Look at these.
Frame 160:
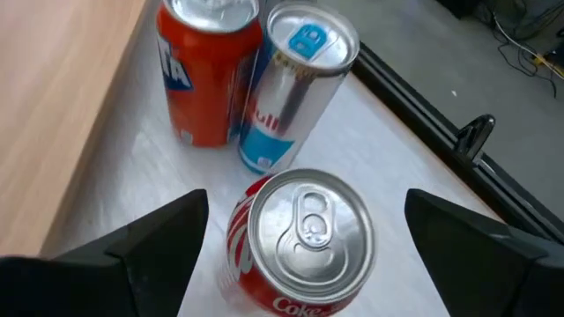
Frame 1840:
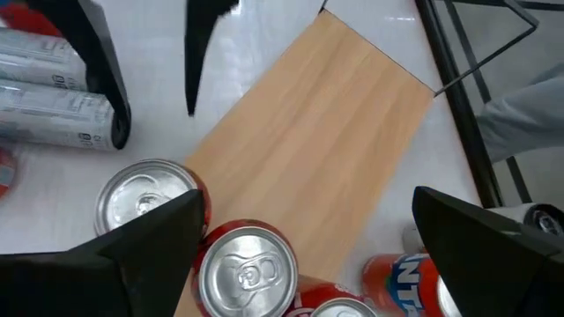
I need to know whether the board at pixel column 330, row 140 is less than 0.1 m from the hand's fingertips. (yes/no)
no
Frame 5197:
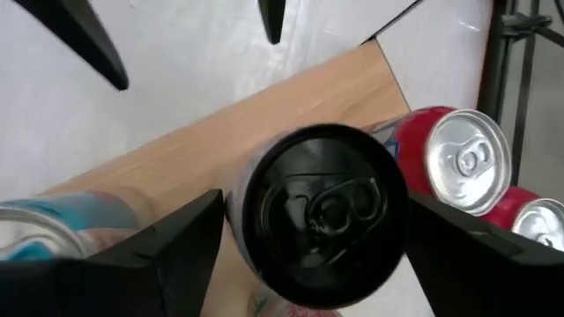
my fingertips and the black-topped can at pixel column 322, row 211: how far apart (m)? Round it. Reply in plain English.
0.02 m away.
